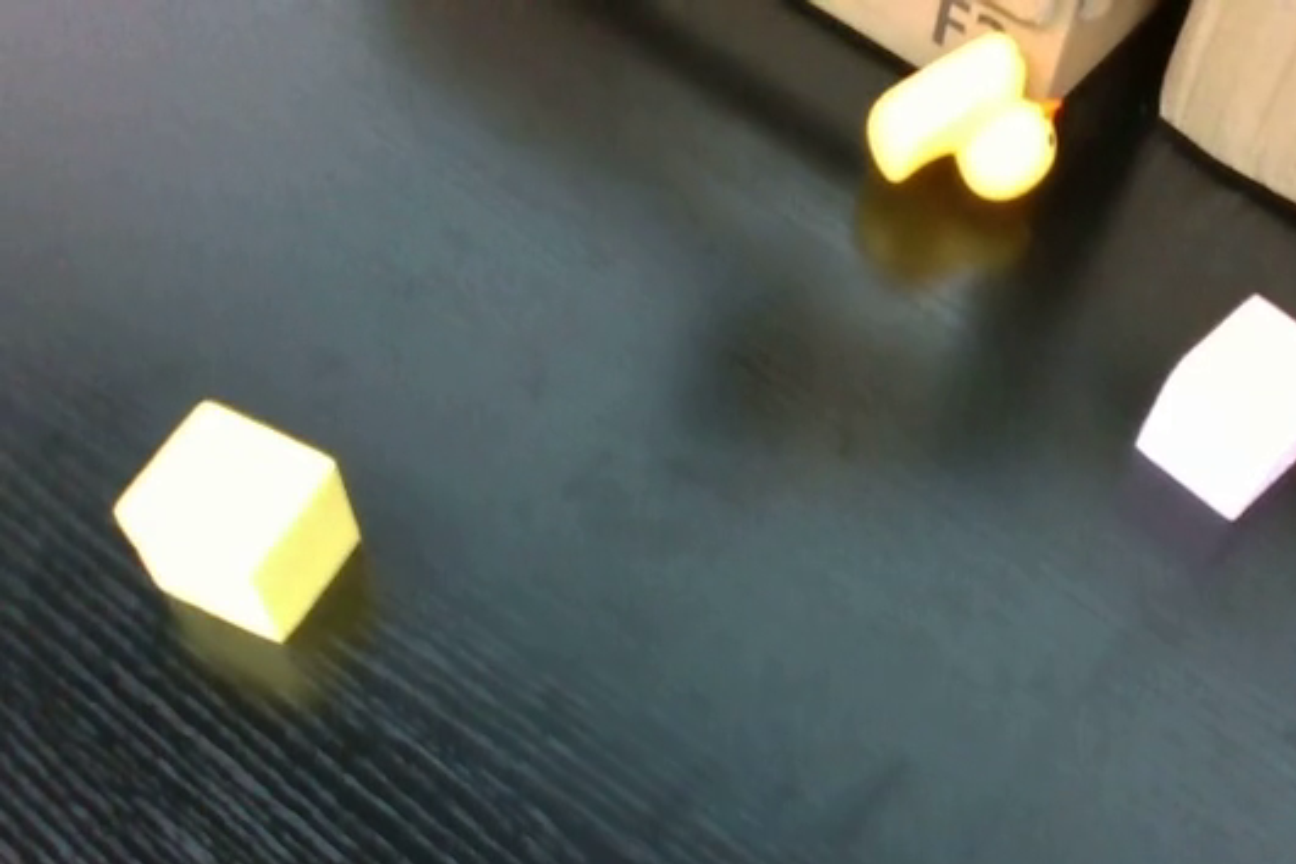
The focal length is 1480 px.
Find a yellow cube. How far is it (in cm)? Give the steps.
Pixel: (235, 518)
Edge pixels: (150, 459), (330, 579)
Size in pixels = √((330 - 150)² + (579 - 459)²) = 216 px
Physical size ≈ 4.9 cm
Depth = focal length · physical size / size in pixels = 1480 · 4.9 / 216 = 33.6 cm
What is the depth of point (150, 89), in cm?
43.6
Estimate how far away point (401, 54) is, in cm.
45.3
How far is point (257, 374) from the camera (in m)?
0.393
